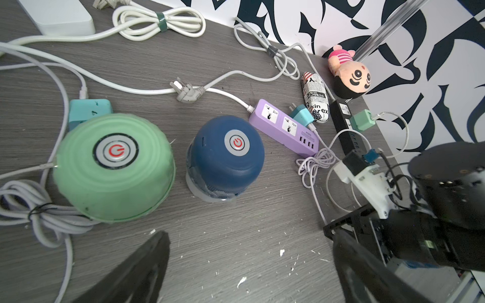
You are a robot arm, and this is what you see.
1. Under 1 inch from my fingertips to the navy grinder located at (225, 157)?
No
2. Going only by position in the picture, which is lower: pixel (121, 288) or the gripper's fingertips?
Pixel (121, 288)
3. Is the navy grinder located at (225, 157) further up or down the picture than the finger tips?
Up
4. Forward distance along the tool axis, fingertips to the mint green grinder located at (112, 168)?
Roughly 4 centimeters
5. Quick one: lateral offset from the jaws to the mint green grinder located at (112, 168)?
Left 10 centimeters
